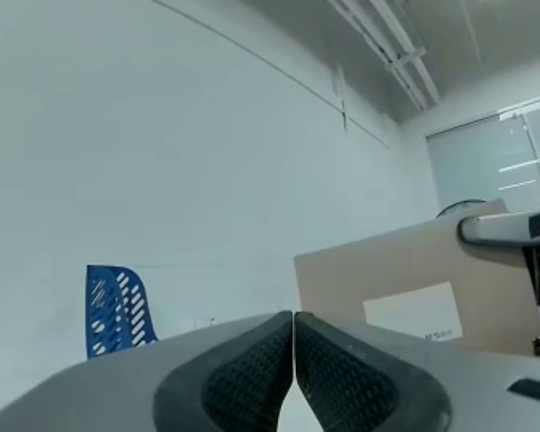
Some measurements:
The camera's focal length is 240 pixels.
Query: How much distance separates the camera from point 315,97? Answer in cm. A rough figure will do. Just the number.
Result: 144
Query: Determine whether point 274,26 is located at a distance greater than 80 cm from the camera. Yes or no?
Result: Yes
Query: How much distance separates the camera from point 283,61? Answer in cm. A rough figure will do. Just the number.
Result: 128
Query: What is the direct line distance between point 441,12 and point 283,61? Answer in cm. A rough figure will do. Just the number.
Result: 241
